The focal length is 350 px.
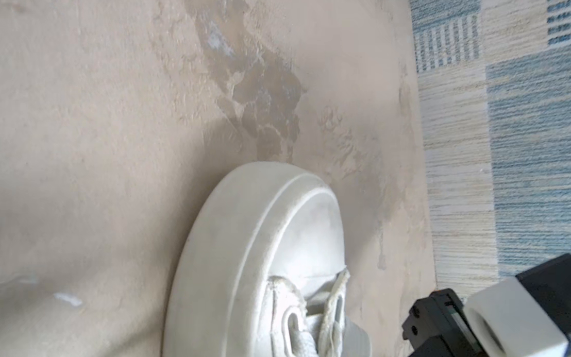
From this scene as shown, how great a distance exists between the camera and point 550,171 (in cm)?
63.0

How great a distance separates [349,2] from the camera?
37.3 cm

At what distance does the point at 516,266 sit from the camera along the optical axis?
67.6 centimetres

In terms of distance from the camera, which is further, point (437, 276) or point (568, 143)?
point (437, 276)

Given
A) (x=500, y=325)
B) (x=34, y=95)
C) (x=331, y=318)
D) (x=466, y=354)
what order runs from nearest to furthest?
(x=34, y=95), (x=500, y=325), (x=331, y=318), (x=466, y=354)

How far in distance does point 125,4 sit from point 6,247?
10.0cm

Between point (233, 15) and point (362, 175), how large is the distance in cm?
21.4

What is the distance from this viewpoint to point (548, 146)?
2.057ft

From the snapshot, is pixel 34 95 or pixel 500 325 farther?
pixel 500 325

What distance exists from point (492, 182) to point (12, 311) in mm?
737

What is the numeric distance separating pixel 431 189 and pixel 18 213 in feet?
2.379

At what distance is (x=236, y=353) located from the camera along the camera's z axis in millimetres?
123

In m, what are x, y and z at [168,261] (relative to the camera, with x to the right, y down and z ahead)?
(-0.052, 0.035, 0.147)

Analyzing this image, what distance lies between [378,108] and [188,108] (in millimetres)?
313

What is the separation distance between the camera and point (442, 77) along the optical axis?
681 millimetres

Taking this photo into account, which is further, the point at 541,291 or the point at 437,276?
the point at 437,276

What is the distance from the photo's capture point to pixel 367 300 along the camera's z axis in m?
0.355

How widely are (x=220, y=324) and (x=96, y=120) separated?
86 mm

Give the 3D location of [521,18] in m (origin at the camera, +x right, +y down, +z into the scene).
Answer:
(0.373, -0.234, 0.618)

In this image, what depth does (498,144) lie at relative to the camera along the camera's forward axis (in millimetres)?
659

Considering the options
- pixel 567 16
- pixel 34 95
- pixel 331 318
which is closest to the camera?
pixel 34 95

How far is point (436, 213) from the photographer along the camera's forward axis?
724 millimetres

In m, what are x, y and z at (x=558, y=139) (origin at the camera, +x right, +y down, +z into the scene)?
(0.444, -0.056, 0.619)
